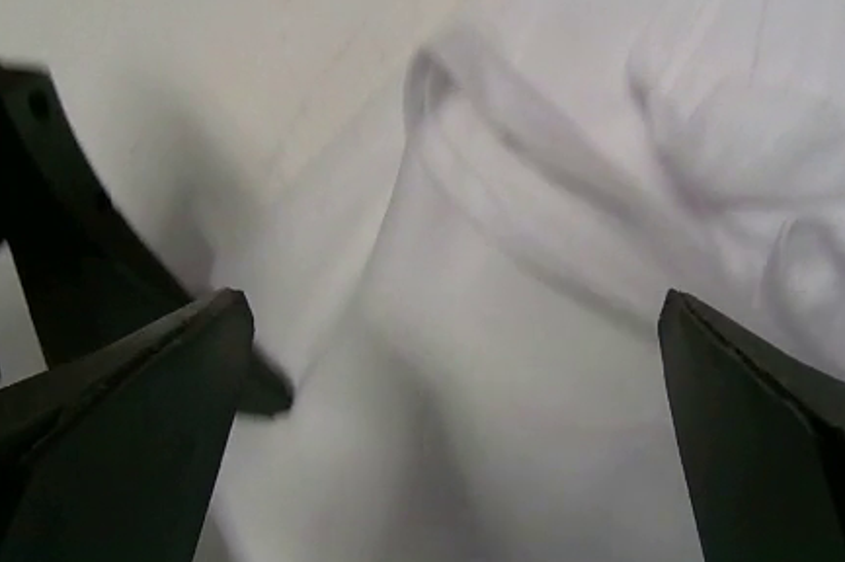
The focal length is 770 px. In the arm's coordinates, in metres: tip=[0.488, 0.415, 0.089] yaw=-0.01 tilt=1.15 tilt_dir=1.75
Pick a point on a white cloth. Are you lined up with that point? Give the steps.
White cloth: pixel (787, 79)
Going straight down, the gripper lands at: (556, 338)
Gap right in the picture ~ 0.064 m
Gap up in the picture ~ 0.066 m
Picture right, in the arm's axes = (cos(yaw), sin(yaw)) = (cos(-0.01), sin(-0.01)) = (1.000, -0.010)
Picture up, in the arm's axes = (-sin(yaw), cos(yaw)) = (0.010, 1.000)
Move = gap right * picture right + gap up * picture up = 0.064 * (1.000, -0.010) + 0.066 * (0.010, 1.000) = (0.065, 0.065) m
Target = tip + move = (0.488, 0.415) + (0.065, 0.065) = (0.553, 0.480) m
Distance to move = sqrt(0.065**2 + 0.065**2) = 0.092 m
Lined up (within 0.02 m)? 0.092 >= 0.02, so no
